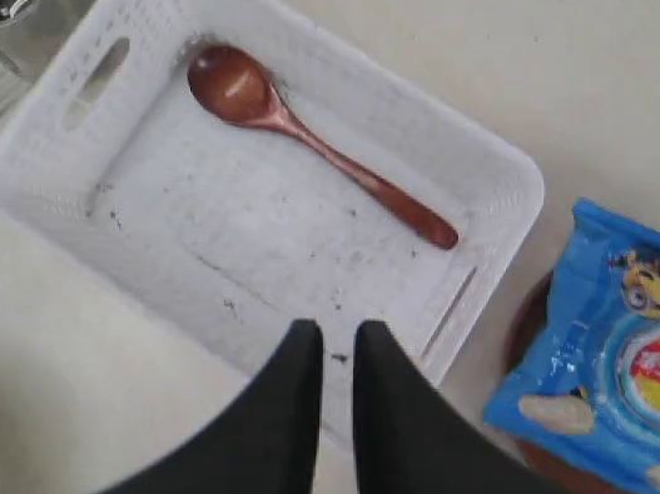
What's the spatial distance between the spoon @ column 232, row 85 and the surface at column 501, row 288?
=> 190 mm
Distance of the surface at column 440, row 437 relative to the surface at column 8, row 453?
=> 339 mm
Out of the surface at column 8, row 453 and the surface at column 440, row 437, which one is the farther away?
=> The surface at column 8, row 453
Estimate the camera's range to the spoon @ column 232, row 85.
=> 340 mm
